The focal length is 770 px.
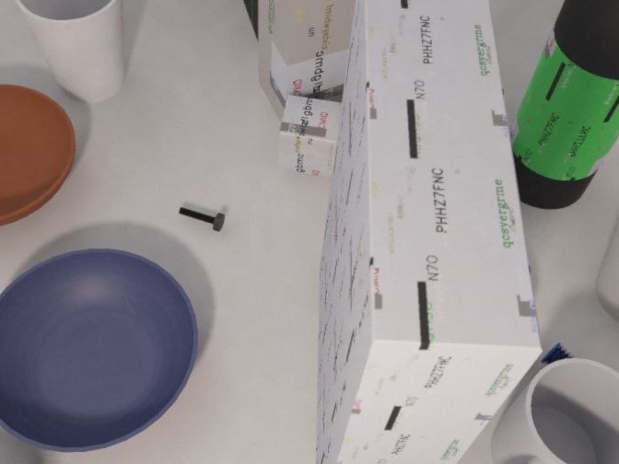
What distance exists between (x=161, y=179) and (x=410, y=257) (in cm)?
40.7

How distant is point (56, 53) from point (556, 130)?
0.39m

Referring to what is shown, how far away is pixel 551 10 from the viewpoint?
76.2 centimetres

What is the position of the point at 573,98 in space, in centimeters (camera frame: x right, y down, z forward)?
(18.1, -9.2, 53.0)

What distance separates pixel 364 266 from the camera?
0.27m

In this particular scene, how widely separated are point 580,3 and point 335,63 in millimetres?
200

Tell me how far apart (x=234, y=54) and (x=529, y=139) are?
0.28 meters

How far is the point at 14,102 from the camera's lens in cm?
63.2

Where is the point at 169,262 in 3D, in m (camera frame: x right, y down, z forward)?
(-0.107, 0.024, 0.585)

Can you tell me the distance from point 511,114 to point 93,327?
0.40 m

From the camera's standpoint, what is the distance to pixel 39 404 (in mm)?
511

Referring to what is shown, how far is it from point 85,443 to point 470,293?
327 millimetres

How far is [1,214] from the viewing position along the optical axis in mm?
592

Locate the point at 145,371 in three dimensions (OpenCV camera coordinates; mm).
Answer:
(-115, 97, 532)

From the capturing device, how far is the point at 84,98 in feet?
2.16

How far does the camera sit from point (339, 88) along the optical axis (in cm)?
64.8

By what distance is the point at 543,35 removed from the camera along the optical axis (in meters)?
0.74

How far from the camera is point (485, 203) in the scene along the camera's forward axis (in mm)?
268
